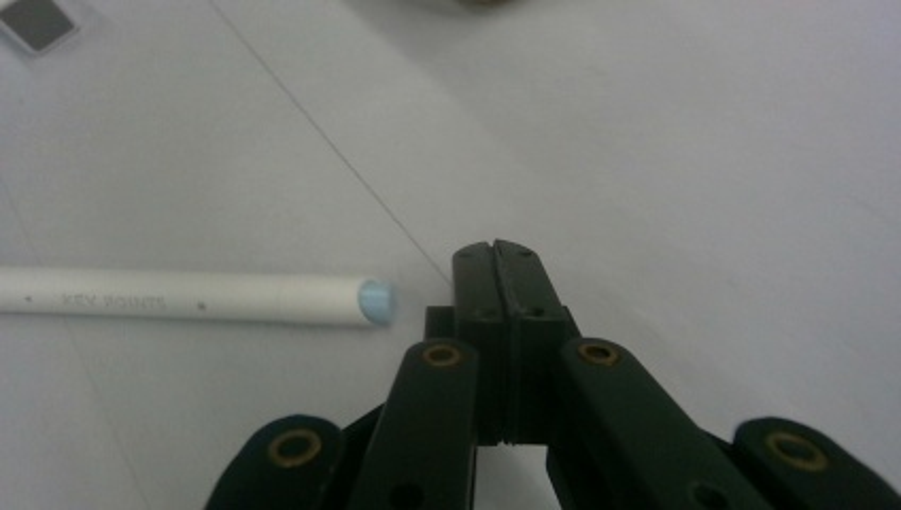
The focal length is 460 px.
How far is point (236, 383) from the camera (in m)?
0.122
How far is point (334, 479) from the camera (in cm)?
5.3
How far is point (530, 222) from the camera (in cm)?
13.7
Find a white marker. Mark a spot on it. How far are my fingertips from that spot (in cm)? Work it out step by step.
Where the fingertips would meet: pixel (486, 281), depth ≈ 11.2 cm
White marker: pixel (192, 298), depth ≈ 12.2 cm
Ahead = object depth − fingertip depth = 12.2 − 11.2 = 1.0 cm
Right of the fingertips ≈ -7.7 cm
Down from the fingertips ≈ 0.5 cm
Straight-line distance = √(ahead² + right² + down²) = √(1.0² + (-7.7)² + 0.5²) = 7.8 cm
